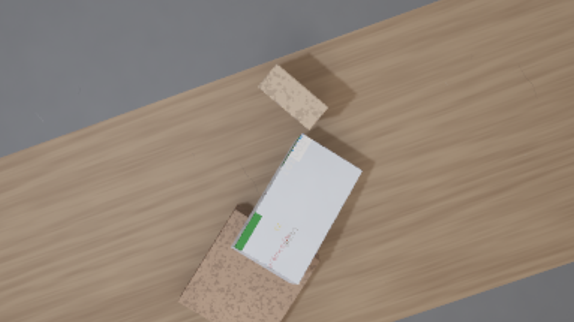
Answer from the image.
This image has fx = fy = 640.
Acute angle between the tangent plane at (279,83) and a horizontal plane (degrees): 0°
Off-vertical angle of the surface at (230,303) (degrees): 90°
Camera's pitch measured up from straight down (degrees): 8°
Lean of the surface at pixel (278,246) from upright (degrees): 71°
